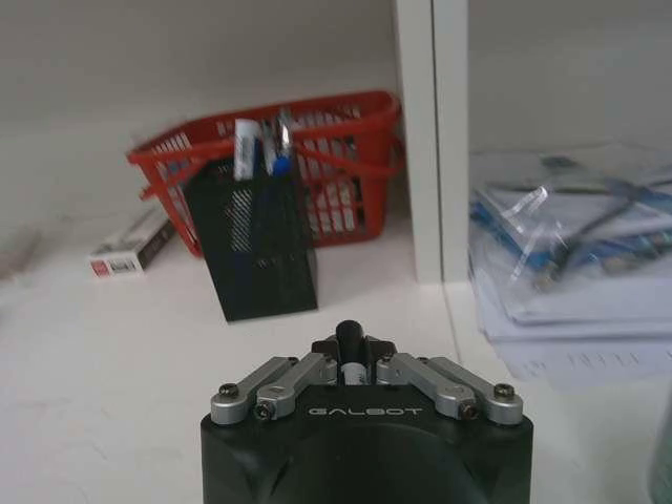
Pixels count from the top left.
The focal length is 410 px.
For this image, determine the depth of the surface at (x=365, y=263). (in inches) 14.2 in
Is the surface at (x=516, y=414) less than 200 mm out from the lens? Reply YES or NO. YES
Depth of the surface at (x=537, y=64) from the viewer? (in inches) 17.5 in
